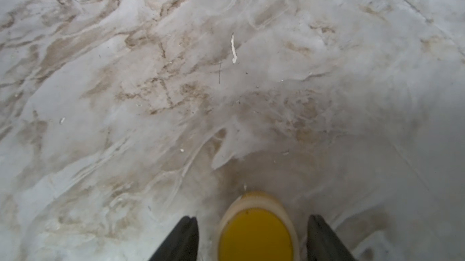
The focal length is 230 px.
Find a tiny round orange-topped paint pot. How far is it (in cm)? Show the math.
Position in the image: (256, 250)
Edges: (215, 245), (299, 245)
Size in the image = 299 - 215 = 84 px
Actual size ≈ 3.5 cm
Distance = focal length × actual size / size in the image = 230 × 3.5 / 84 = 9.6 cm
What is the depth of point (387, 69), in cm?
13.5
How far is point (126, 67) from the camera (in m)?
0.142
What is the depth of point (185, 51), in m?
0.143
